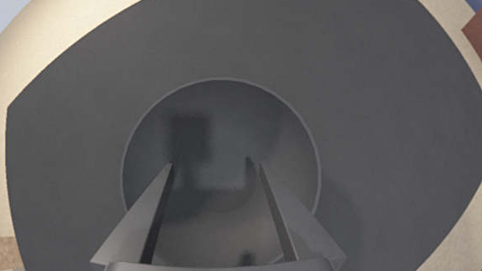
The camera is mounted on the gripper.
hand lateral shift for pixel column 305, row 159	3 in to the right.
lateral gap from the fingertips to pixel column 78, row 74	9 in to the left.
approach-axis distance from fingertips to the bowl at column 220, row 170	2 in.
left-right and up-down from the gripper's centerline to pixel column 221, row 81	0 in to the right and 2 in up.
